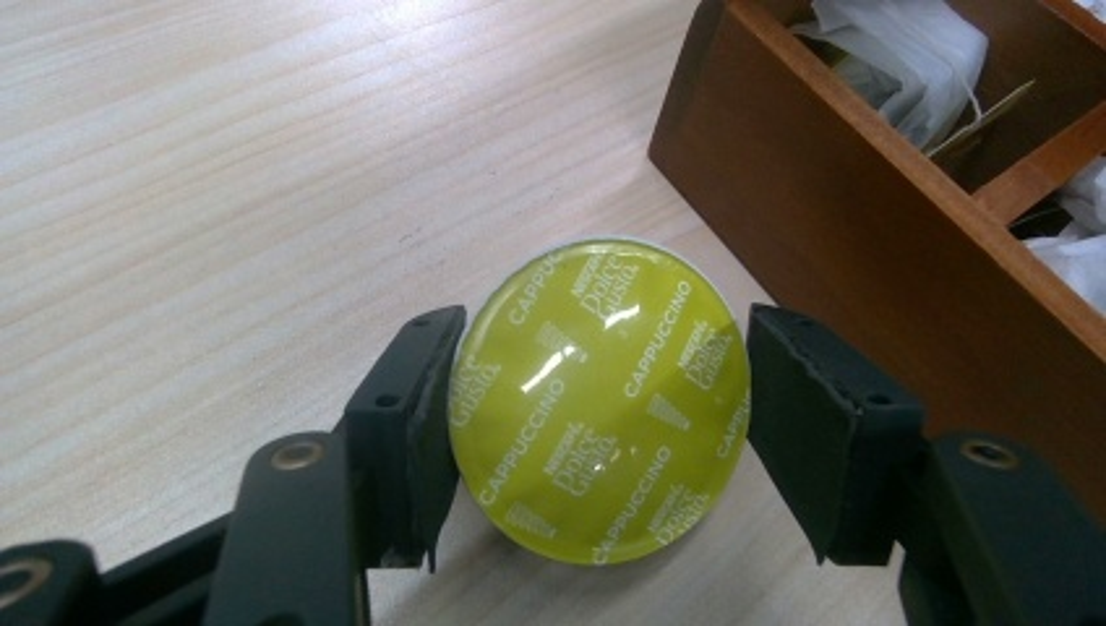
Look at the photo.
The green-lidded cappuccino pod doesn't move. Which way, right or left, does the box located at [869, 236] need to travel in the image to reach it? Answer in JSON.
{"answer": "left"}
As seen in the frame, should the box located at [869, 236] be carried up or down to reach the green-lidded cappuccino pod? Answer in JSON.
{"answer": "down"}
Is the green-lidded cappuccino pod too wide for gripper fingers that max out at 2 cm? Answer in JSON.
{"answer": true}
